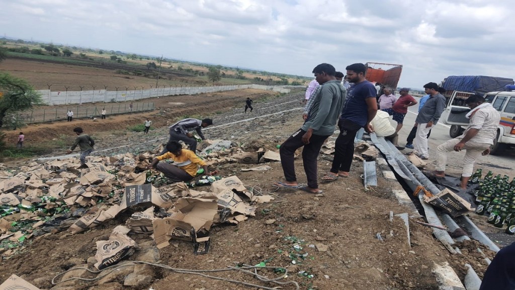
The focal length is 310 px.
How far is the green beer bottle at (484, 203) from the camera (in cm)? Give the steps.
Edge pixels: (488, 194), (478, 214)
Actual size ≈ 32.4 cm
Size in pixels = √((488 - 478)² + (214 - 194)²) = 22 px
Distance from the camera = focal length × actual size / size in pixels = 310 × 32.4 / 22 = 456.5 cm
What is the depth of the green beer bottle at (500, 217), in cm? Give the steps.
Edge pixels: (506, 208), (497, 227)
Actual size ≈ 27.5 cm
Size in pixels = √((506 - 497)² + (227 - 208)²) = 21 px
Distance from the camera = focal length × actual size / size in pixels = 310 × 27.5 / 21 = 406.0 cm
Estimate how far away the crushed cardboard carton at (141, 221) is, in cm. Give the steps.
Edge pixels: (127, 220), (153, 220)
Actual size ≈ 28.5 cm
Size in pixels = 153 - 127 = 26 px
Distance from the camera = focal length × actual size / size in pixels = 310 × 28.5 / 26 = 339.8 cm
